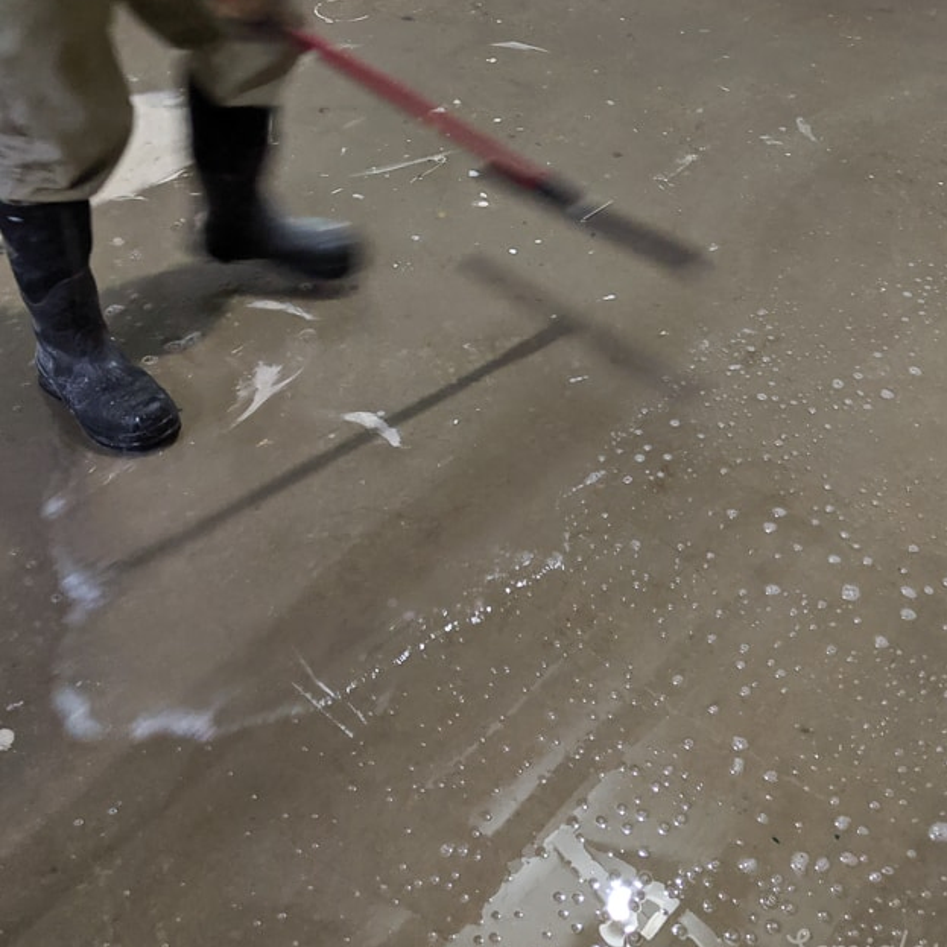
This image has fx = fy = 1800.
At its longest, the boot sole at x=298, y=265 measures roughly 29 cm.
The real-world length of the black rubber boot at x=247, y=202 comes to approximately 42 cm.
